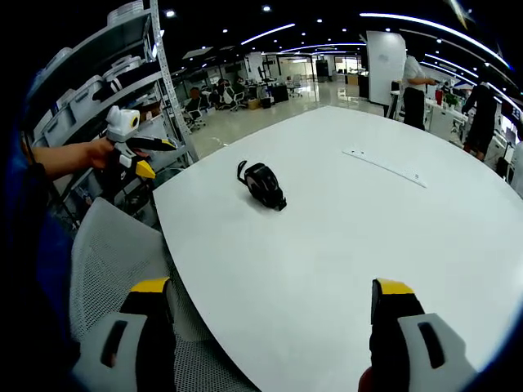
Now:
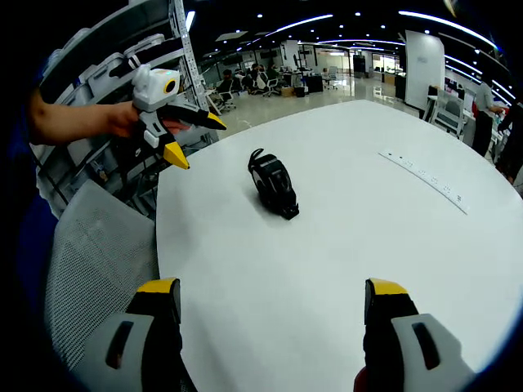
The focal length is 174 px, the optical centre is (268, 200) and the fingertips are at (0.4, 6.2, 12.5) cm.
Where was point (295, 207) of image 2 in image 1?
[283, 201]
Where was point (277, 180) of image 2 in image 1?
[268, 180]
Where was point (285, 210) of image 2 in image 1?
[276, 203]
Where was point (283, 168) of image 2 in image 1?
[271, 172]
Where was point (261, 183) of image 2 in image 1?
[255, 185]
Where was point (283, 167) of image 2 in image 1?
[270, 171]
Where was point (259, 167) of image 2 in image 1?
[253, 173]
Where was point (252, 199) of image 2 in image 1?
[247, 200]
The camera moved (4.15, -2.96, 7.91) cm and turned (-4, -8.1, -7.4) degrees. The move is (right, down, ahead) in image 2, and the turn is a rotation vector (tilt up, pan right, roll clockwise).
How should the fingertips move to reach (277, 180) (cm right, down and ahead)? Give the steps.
In image 1: (268, 180)
Lens distortion: small
With the camera's turn undone = (268, 180) rotated by (4, 8.1, 7.4) degrees = (296, 169)
Disparity in x = 296 - 277 = 19 px
Pixels from centre = 296 - 268 = 28 px
Depth = (focal length * move right - pixels from centre * move ahead) / disparity = (174 * 4.15 - 28 * 7.91) / 19 = (722.1 - 221.48) / 19 = 500.62 / 19 = 26.3 cm
Right of the camera = (x - centre x) * depth / focal length = (277 - 268) * 26.3 / 174 = 1.4 cm
Down from the camera = (y - centre y) * depth / focal length = (180 - 200) * 26.3 / 174 = -3.0 cm
From the fingertips = (right, down, depth) - fingertips = (1.4, -3.0, 26.3) - (0.4, 6.2, 12.5) = (1.0, -9.2, 13.8) cm
Would closing now pinch that exact spot? no
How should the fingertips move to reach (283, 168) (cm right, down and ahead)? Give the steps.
In image 1: (271, 172)
Lens distortion: small
With the camera's turn undone = (271, 172) rotated by (4, 8.1, 7.4) degrees = (300, 161)
Disparity in x = 300 - 283 = 17 px
Pixels from centre = 300 - 268 = 32 px
Depth = (focal length * move right - pixels from centre * move ahead) / disparity = (174 * 4.15 - 32 * 7.91) / 17 = (722.1 - 253.12) / 17 = 468.98 / 17 = 27.6 cm
Right of the camera = (x - centre x) * depth / focal length = (283 - 268) * 27.6 / 174 = 2.4 cm
Down from the camera = (y - centre y) * depth / focal length = (168 - 200) * 27.6 / 174 = -5.1 cm
From the fingertips = (right, down, depth) - fingertips = (2.4, -5.1, 27.6) - (0.4, 6.2, 12.5) = (2.0, -11.3, 15.1) cm
Would closing now pinch that exact spot? no
